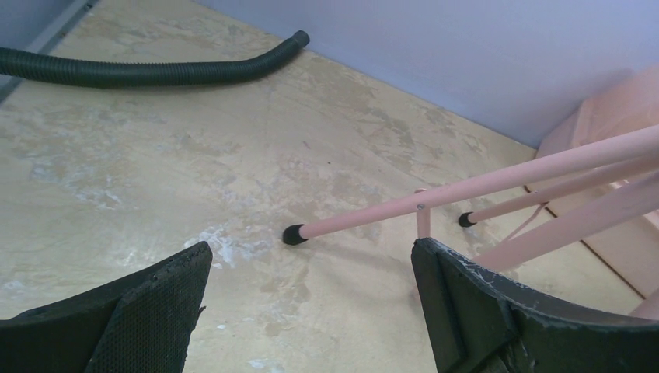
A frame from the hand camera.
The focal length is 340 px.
**What side-to-side motion aligns the claw with the black corrugated hose? Roughly is fine.**
Estimate: 27 cm left.

**Along the approach vector, what's the offset from the TCP to the black corrugated hose? Roughly is fine.**
Something like 21 cm.

